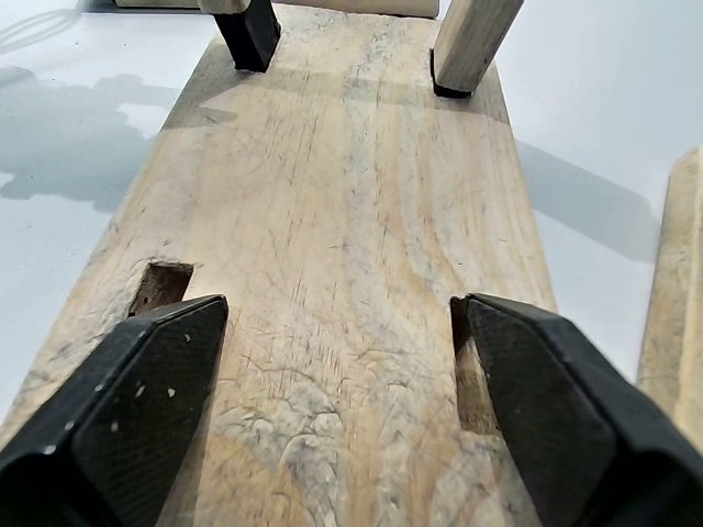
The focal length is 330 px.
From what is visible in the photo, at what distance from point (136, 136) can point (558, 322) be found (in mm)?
192

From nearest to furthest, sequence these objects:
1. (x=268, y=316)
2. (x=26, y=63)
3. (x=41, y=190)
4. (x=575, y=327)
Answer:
(x=575, y=327) < (x=268, y=316) < (x=41, y=190) < (x=26, y=63)

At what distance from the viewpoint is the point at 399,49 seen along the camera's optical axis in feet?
0.514

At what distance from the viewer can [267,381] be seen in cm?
8.6

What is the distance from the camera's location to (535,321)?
70mm

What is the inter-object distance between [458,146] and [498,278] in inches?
2.24

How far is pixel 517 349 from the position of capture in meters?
0.074

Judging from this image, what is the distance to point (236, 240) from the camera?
10.8cm

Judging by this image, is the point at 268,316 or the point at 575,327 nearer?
the point at 575,327

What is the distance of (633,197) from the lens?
145 millimetres

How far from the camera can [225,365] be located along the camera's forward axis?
8.9cm

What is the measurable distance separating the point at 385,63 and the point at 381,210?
0.085 m

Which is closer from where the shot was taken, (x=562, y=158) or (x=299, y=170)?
(x=299, y=170)

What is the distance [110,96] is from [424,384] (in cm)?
21.2

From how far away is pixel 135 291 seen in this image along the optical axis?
0.097 m

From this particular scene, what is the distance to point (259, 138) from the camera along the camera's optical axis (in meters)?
0.127

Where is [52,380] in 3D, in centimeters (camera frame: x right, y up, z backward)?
(-7.3, -2.4, -8.2)

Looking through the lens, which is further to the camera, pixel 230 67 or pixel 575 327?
pixel 230 67

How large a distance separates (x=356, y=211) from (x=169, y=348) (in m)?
0.069

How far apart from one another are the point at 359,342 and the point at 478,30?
0.128m

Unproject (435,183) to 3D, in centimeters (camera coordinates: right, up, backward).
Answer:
(3.1, 3.6, -11.9)

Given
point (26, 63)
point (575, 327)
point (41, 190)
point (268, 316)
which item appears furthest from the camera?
point (26, 63)

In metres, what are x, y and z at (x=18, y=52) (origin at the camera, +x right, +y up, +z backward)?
(-0.203, 0.143, -0.197)
